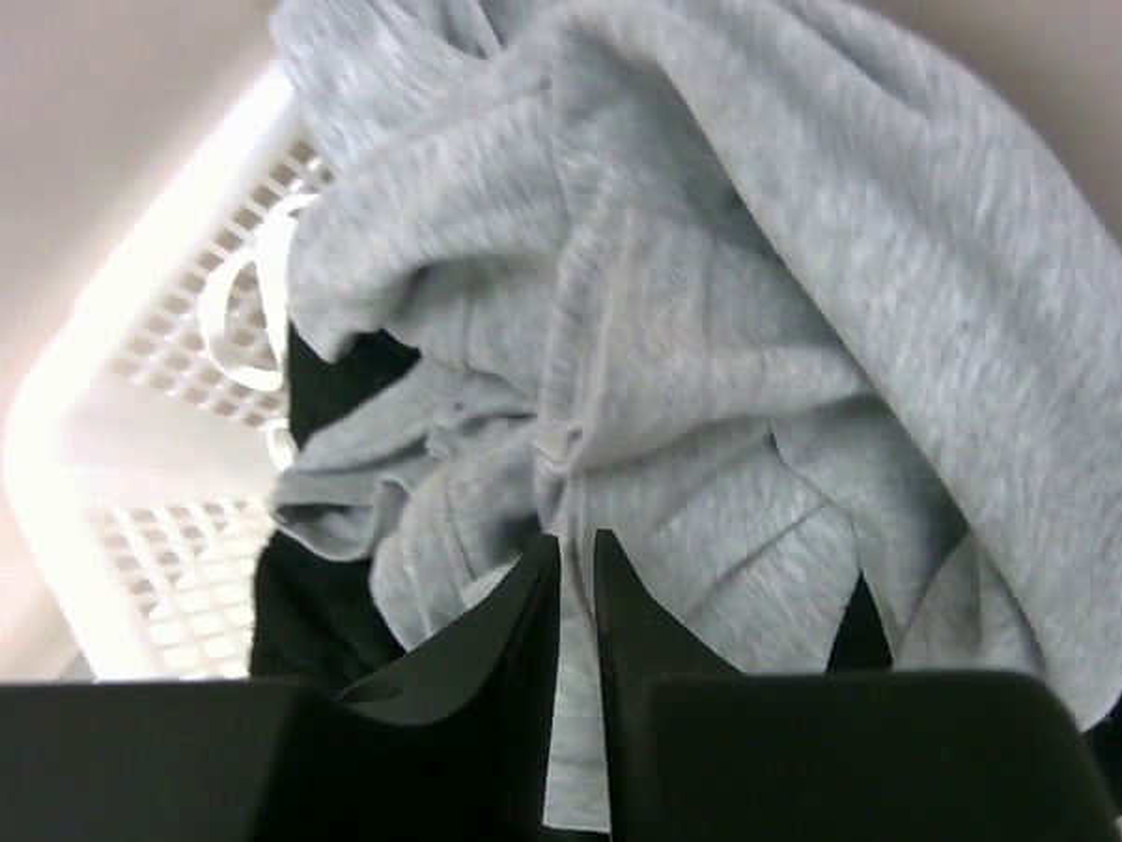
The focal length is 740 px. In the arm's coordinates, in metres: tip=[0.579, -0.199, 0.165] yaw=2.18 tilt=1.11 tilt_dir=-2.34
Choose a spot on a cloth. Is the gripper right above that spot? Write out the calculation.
Cloth: at (757, 303)
Where the gripper would land: (584, 551)
Error right in the picture ~ 0.040 m
Error up in the picture ~ 0.044 m
Picture right, in the arm's axes = (cos(yaw), sin(yaw)) = (cos(2.18), sin(2.18)) = (-0.572, 0.820)
Picture up, in the arm's axes = (-sin(yaw), cos(yaw)) = (-0.820, -0.572)
Move = error right * picture right + error up * picture up = 0.040 * (-0.572, 0.820) + 0.044 * (-0.820, -0.572) = (-0.059, 0.008) m
Target = tip + move = (0.579, -0.199) + (-0.059, 0.008) = (0.520, -0.191) m
Distance to move = sqrt((-0.059)**2 + 0.008**2) = 0.060 m
Lined up (within 0.02 m)? 0.060 >= 0.02, so no
